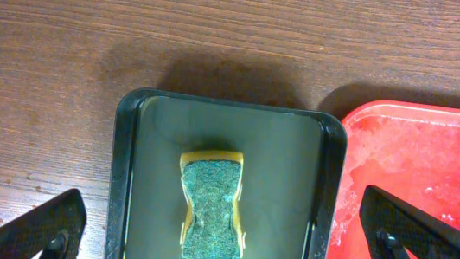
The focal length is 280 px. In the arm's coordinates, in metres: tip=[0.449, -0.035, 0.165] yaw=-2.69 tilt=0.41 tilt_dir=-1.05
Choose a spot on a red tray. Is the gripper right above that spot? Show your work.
Red tray: at (424, 147)
Spot straight below the gripper: (229, 130)
Error right in the image ≈ 0.186 m
Error up in the image ≈ -0.013 m
Image right, in the arm's axes = (cos(yaw), sin(yaw)) = (cos(-2.69), sin(-2.69)) = (-0.900, -0.436)
Image up, in the arm's axes = (-sin(yaw), cos(yaw)) = (0.436, -0.900)
Move = error right × image right + error up × image up = 0.186 × (-0.900, -0.436) + (-0.013) × (0.436, -0.900) = (-0.173, -0.069) m
Goal = tip + move = (0.449, -0.035) + (-0.173, -0.069) = (0.276, -0.104) m
Distance to move = √((-0.173)² + (-0.069)²) = 0.186 m
Lined up (within 0.02 m)? 0.186 ≥ 0.02, so no
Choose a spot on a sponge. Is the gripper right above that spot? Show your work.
Sponge: at (211, 238)
Spot straight below the gripper: (229, 130)
Error right in the image ≈ -0.014 m
Error up in the image ≈ -0.091 m
Image right, in the arm's axes = (cos(yaw), sin(yaw)) = (cos(-2.69), sin(-2.69)) = (-0.900, -0.436)
Image up, in the arm's axes = (-sin(yaw), cos(yaw)) = (0.436, -0.900)
Move = error right × image right + error up × image up = -0.014 × (-0.900, -0.436) + (-0.091) × (0.436, -0.900) = (-0.027, 0.088) m
Goal = tip + move = (0.449, -0.035) + (-0.027, 0.088) = (0.422, 0.053) m
Distance to move = √((-0.027)² + 0.088²) = 0.092 m
Lined up (within 0.02 m)? 0.092 ≥ 0.02, so no
